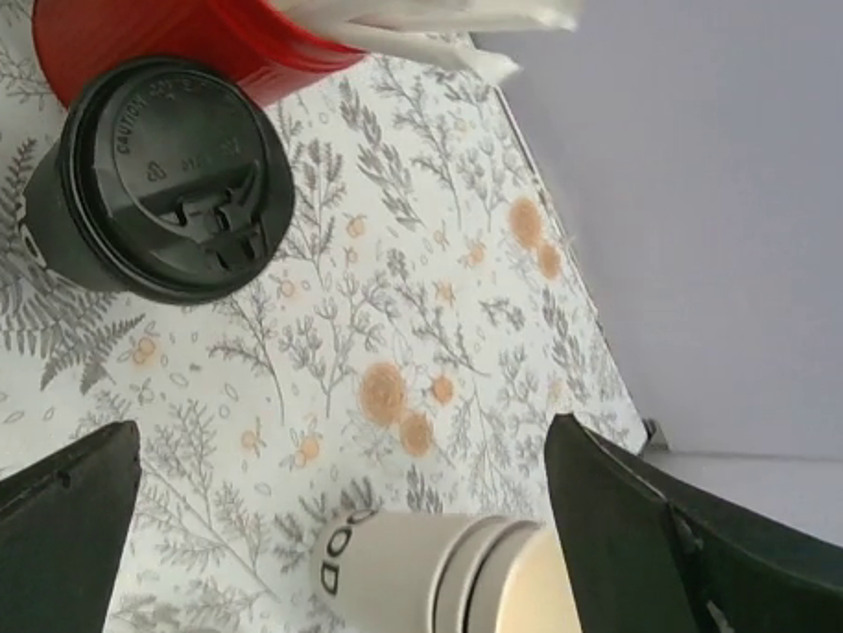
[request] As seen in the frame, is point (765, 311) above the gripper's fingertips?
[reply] Yes.
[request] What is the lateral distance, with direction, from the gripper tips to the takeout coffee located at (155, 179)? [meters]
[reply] Left 0.07 m.
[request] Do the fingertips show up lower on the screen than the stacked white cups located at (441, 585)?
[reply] No.
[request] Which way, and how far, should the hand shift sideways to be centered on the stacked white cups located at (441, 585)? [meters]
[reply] Right 0.04 m.
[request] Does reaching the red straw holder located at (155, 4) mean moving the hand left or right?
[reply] Left.
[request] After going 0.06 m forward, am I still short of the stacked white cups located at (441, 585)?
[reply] No.
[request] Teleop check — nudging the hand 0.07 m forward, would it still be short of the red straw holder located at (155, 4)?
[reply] Yes.
